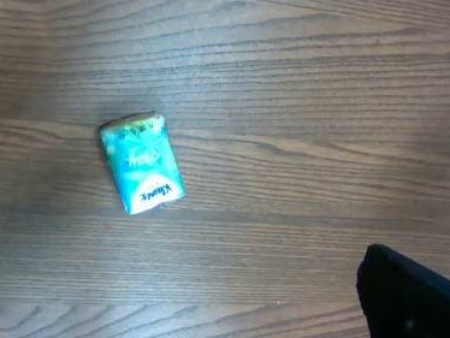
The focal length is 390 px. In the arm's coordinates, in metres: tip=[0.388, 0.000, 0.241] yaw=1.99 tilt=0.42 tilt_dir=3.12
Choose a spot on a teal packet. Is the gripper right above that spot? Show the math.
Teal packet: pixel (136, 140)
Going straight down, the gripper lands at: (118, 145)
Error right in the picture ≈ 0.014 m
Error up in the picture ≈ 0.004 m
Picture right, in the arm's axes = (cos(yaw), sin(yaw)) = (cos(1.99), sin(1.99)) = (-0.407, 0.913)
Picture up, in the arm's axes = (-sin(yaw), cos(yaw)) = (-0.913, -0.407)
Move = error right × picture right + error up × picture up = 0.014 × (-0.407, 0.913) + 0.004 × (-0.913, -0.407) = (-0.009, 0.011) m
Goal = tip + move = (0.388, 0.000) + (-0.009, 0.011) = (0.379, 0.011) m
Length of the move = √((-0.009)² + 0.011²) = 0.014 m
Lined up (within 0.02 m)? 0.014 < 0.02, so yes
